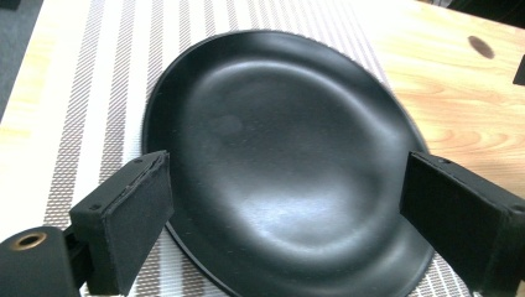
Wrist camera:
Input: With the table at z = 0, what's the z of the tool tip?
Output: 0.070 m
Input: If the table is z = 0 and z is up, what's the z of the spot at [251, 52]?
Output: 0.018 m
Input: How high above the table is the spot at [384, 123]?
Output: 0.016 m
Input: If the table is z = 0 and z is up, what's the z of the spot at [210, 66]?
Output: 0.016 m
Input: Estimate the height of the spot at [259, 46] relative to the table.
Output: 0.021 m
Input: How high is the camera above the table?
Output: 0.164 m
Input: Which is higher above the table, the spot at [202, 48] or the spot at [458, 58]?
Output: The spot at [202, 48]
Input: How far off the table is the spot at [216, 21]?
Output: 0.000 m
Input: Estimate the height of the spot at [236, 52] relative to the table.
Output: 0.019 m
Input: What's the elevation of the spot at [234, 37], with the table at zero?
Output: 0.027 m
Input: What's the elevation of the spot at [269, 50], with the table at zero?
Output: 0.019 m
